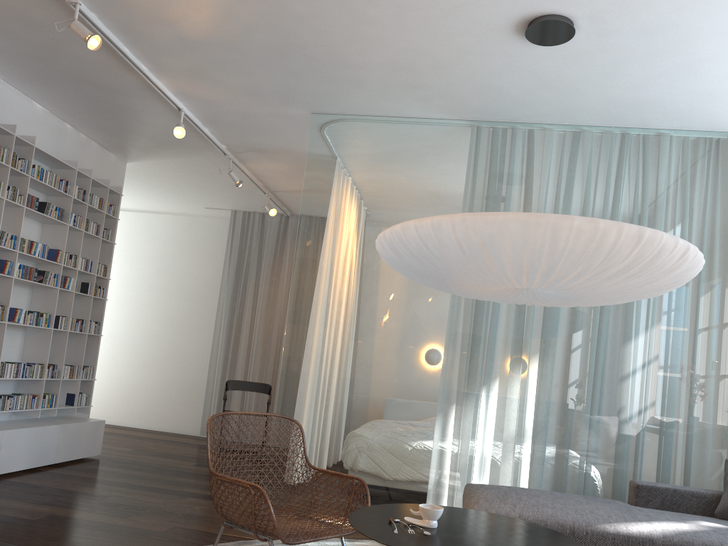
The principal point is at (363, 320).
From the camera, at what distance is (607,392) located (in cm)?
398

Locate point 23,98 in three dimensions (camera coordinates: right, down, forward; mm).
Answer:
(-2560, -1669, 4732)

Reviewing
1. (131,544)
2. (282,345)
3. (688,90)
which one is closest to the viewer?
(131,544)

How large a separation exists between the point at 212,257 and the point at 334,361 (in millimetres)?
4233

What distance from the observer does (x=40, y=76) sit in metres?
4.36

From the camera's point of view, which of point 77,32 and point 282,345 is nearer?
point 77,32

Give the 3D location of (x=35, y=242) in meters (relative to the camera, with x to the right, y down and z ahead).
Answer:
(-2.46, -0.58, 4.70)

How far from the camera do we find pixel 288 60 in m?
3.74

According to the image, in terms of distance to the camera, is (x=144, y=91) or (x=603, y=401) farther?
(x=144, y=91)

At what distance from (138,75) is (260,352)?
3.79 meters

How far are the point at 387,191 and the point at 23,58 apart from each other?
253 cm

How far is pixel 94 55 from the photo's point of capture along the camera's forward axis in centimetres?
394

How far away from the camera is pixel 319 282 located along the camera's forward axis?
4.33 meters

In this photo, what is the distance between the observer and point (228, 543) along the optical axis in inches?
133

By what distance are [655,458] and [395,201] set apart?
234 centimetres

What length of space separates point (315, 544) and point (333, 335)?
1.38 m

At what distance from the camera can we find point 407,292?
4.23 metres

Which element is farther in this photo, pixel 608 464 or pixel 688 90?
pixel 608 464

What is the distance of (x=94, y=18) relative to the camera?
3471 mm

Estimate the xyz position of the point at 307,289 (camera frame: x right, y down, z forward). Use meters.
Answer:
(-0.39, -0.21, 4.34)

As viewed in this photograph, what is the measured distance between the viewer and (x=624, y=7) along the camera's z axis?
2.88m

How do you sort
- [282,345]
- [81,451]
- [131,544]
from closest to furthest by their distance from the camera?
[131,544] → [81,451] → [282,345]

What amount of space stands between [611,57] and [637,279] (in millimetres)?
1468
